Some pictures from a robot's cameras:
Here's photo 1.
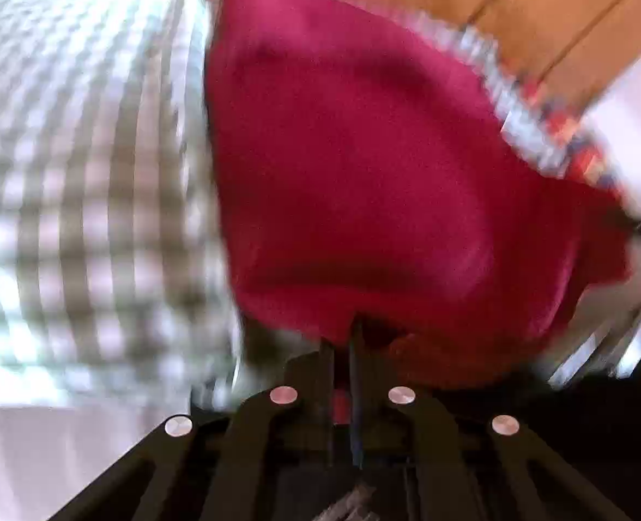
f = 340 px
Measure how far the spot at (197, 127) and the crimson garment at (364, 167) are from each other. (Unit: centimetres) 11.8
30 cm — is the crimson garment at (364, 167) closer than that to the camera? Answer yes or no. yes
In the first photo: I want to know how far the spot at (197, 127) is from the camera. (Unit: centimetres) 19.2
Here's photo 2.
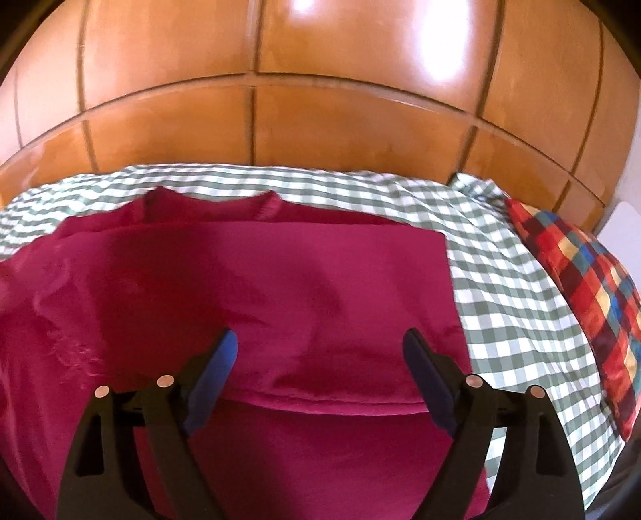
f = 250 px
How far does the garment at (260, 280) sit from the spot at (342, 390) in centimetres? 8.5
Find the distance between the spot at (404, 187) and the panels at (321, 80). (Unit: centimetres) 21.1
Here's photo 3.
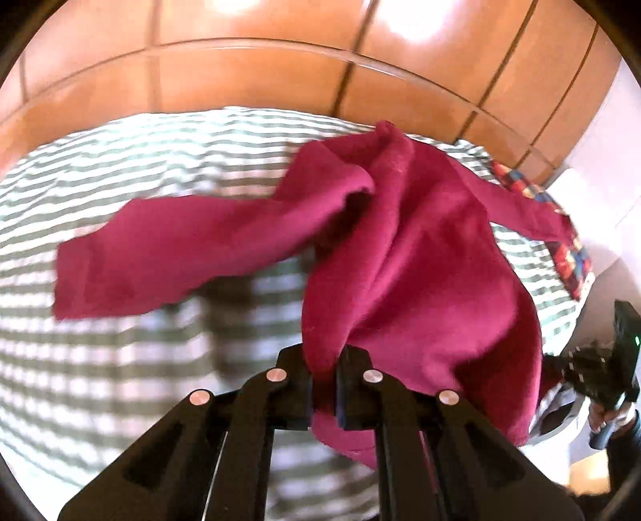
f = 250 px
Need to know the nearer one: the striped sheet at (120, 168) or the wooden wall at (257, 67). striped sheet
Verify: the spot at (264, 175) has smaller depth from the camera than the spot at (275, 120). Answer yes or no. yes
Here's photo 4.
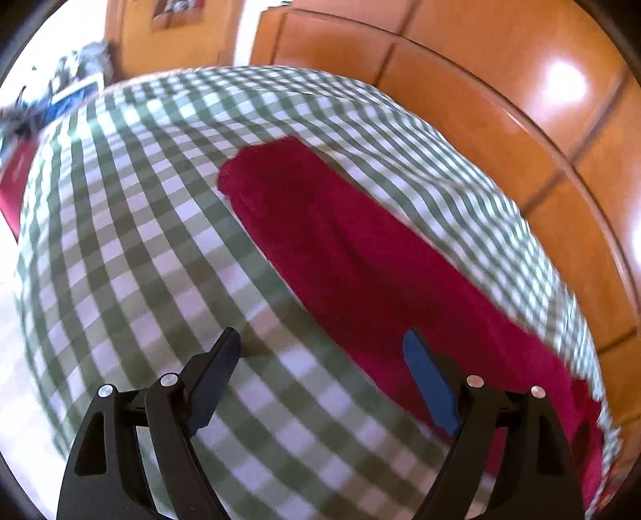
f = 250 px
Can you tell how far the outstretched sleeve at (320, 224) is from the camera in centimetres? 14.9
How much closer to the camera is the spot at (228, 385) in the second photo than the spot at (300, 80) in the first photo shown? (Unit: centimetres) 13.3
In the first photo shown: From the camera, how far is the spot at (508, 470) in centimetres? 5.2
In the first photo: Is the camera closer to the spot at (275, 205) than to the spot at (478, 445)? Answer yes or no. no
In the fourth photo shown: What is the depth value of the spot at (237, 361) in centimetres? 10.0
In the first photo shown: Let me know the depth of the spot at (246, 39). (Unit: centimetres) 24.4
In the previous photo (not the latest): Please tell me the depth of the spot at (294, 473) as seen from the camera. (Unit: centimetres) 11.3
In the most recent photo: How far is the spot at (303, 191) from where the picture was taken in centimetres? 15.7
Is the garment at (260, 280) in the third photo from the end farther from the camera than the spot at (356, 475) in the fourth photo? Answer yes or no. yes
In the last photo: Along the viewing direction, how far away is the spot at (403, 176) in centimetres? 21.4
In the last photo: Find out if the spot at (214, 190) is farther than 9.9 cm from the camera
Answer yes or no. yes
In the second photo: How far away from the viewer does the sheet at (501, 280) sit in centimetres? 22.9
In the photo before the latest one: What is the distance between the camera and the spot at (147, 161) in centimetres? 22.4
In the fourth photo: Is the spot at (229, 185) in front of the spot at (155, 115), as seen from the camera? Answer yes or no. yes
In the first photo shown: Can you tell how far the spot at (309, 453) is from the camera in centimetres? 6.8
